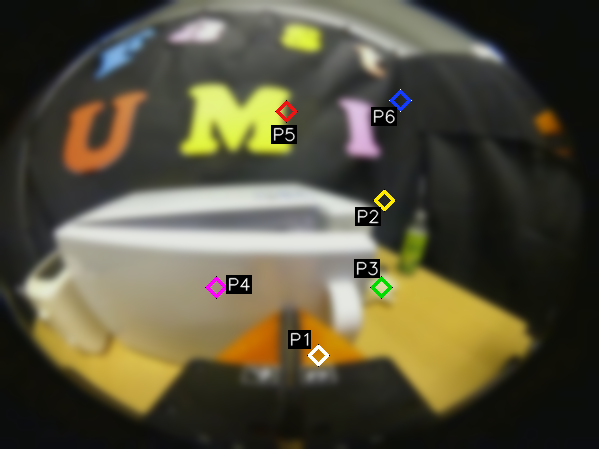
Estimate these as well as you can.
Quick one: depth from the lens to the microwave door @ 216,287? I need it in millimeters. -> 124 mm
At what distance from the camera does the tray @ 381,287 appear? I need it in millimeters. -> 460 mm
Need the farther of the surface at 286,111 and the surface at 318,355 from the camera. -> the surface at 286,111
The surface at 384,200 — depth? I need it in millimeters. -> 852 mm
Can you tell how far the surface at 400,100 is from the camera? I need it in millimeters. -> 767 mm
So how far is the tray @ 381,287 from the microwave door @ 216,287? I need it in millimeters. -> 450 mm
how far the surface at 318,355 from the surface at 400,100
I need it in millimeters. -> 1197 mm
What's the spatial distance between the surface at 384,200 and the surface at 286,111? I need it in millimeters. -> 596 mm
